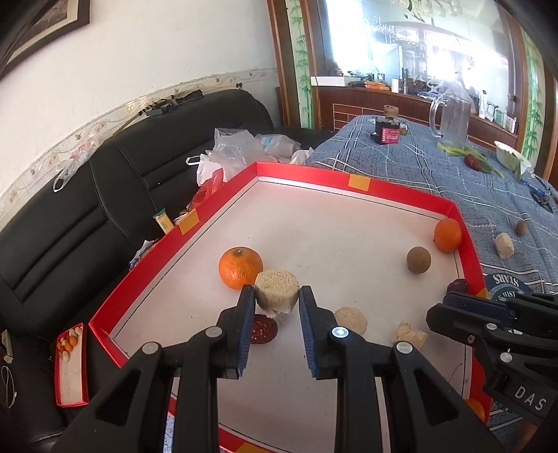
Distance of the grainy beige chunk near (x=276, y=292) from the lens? 10.9 cm.
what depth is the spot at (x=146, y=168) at 72.4 cm.
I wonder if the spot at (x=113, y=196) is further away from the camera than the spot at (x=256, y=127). Nope.
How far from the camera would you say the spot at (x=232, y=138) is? 64.6 cm.
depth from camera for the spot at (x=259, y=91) 128.0 cm.
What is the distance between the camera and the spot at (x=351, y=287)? 14.8 cm.
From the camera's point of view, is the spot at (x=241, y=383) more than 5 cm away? Yep.
